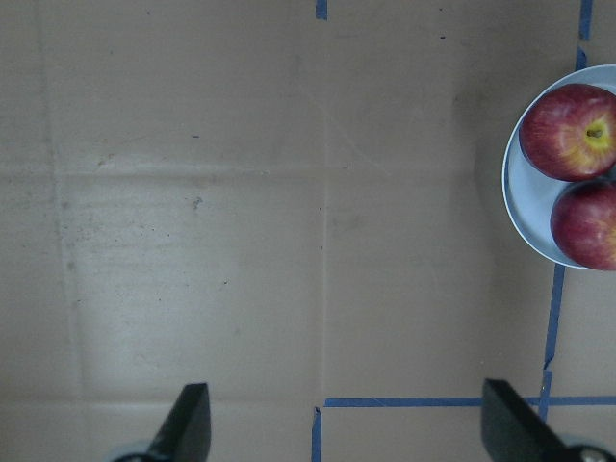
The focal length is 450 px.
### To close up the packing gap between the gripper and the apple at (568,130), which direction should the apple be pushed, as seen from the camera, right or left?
Left

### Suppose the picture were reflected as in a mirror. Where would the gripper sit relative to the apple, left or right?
Right

